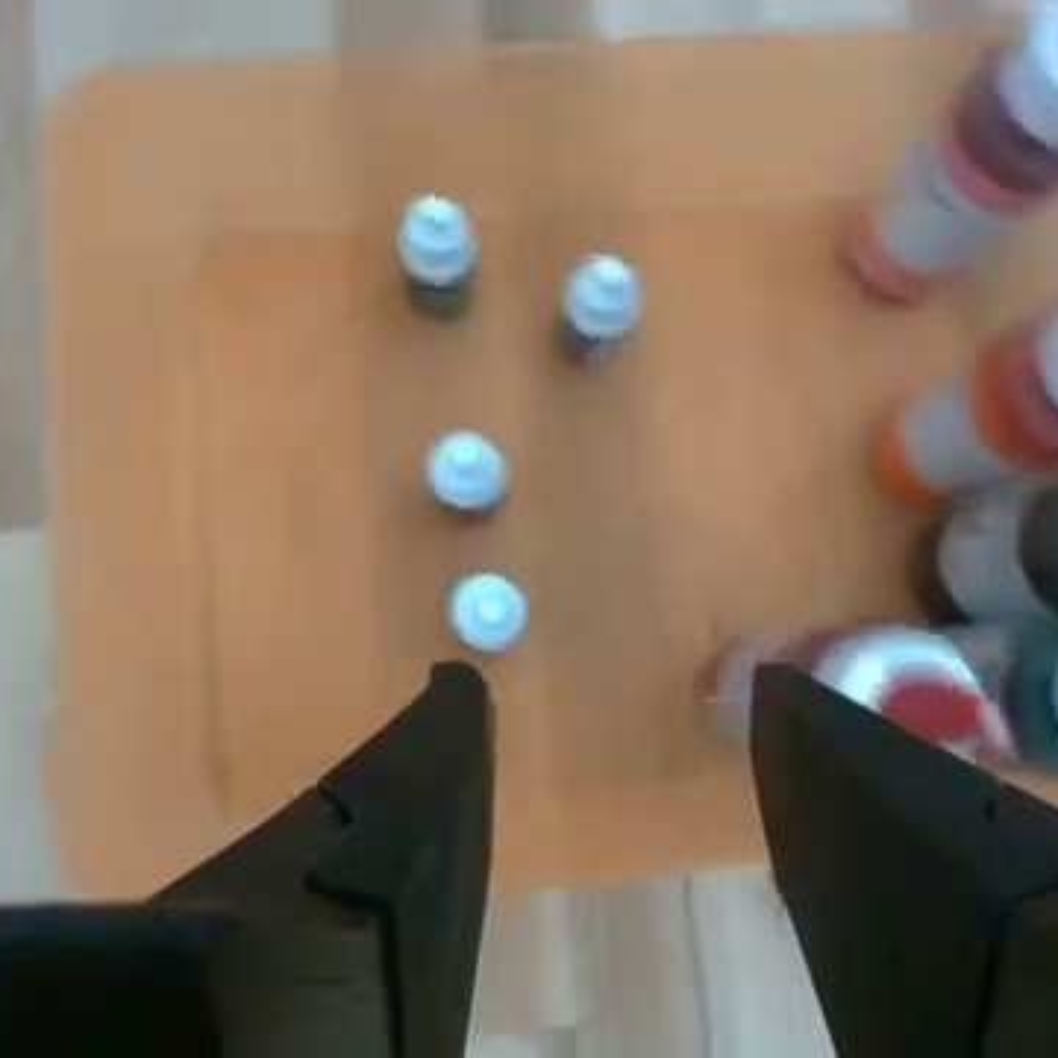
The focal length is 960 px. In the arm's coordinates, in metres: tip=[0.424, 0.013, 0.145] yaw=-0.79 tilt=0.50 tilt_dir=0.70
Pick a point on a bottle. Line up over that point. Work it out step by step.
Bottle: pixel (1053, 92)
Where the gripper would land: (544, 677)
Offset right in the picture ≈ 0.096 m
Offset up in the picture ≈ 0.117 m
Picture right, in the arm's axes = (cos(yaw), sin(yaw)) = (cos(-0.79), sin(-0.79)) = (0.704, -0.710)
Picture up, in the arm's axes = (-sin(yaw), cos(yaw)) = (0.710, 0.704)
Move = offset right * picture right + offset up * picture up = 0.096 * (0.704, -0.710) + 0.117 * (0.710, 0.704) = (0.151, 0.014) m
Goal = tip + move = (0.424, 0.013) + (0.151, 0.014) = (0.575, 0.027) m
Length of the move = sqrt(0.151^2 + 0.014^2) = 0.152 m
Already lined up (within 0.02 m)? 0.152 >= 0.02, so no
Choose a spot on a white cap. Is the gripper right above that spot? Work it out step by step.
White cap: pixel (486, 601)
Where the gripper would land: (544, 677)
Offset right in the picture ≈ -0.016 m
Offset up in the picture ≈ 0.019 m
Picture right, in the arm's axes = (cos(yaw), sin(yaw)) = (cos(-0.79), sin(-0.79)) = (0.704, -0.710)
Picture up, in the arm's axes = (-sin(yaw), cos(yaw)) = (0.710, 0.704)
Move = offset right * picture right + offset up * picture up = -0.016 * (0.704, -0.710) + 0.019 * (0.710, 0.704) = (0.002, 0.025) m
Goal = tip + move = (0.424, 0.013) + (0.002, 0.025) = (0.426, 0.038) m
Length of the move = sqrt(0.002^2 + 0.025^2) = 0.025 m
Lined up (within 0.02 m)? 0.025 >= 0.02, so no
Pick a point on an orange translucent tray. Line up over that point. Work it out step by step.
Orange translucent tray: pixel (257, 383)
Where the gripper would land: (544, 677)
Offset right in the picture ≈ -0.081 m
Offset up in the picture ≈ 0.082 m
Picture right, in the arm's axes = (cos(yaw), sin(yaw)) = (cos(-0.79), sin(-0.79)) = (0.704, -0.710)
Picture up, in the arm's axes = (-sin(yaw), cos(yaw)) = (0.710, 0.704)
Move = offset right * picture right + offset up * picture up = -0.081 * (0.704, -0.710) + 0.082 * (0.710, 0.704) = (0.001, 0.115) m
Goal = tip + move = (0.424, 0.013) + (0.001, 0.115) = (0.425, 0.128) m
Length of the move = sqrt(0.001^2 + 0.115^2) = 0.115 m
Already lined up (within 0.02 m)? 0.115 >= 0.02, so no
